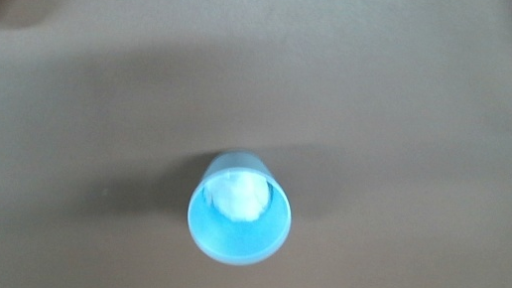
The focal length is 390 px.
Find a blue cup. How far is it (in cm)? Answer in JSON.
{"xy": [239, 211], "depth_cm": 35.7}
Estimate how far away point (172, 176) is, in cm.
35.9
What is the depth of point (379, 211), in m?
0.37
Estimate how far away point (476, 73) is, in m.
0.32
